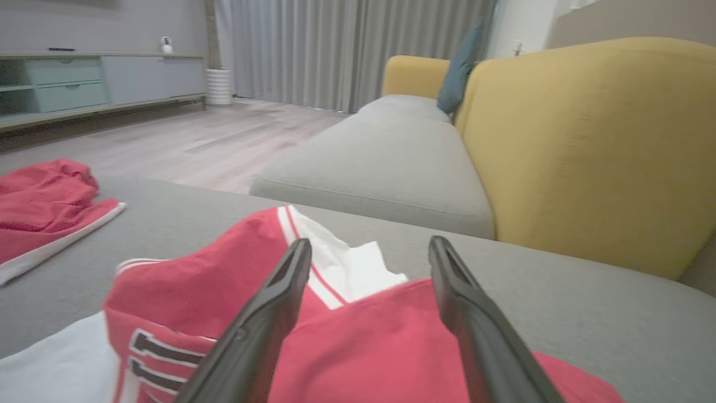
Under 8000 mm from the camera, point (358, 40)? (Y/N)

Y.

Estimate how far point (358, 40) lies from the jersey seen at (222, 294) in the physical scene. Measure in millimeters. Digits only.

3771

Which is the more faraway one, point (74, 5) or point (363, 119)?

point (74, 5)

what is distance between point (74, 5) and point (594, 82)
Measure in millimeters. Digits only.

3081

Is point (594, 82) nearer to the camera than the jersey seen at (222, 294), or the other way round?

jersey seen at (222, 294)

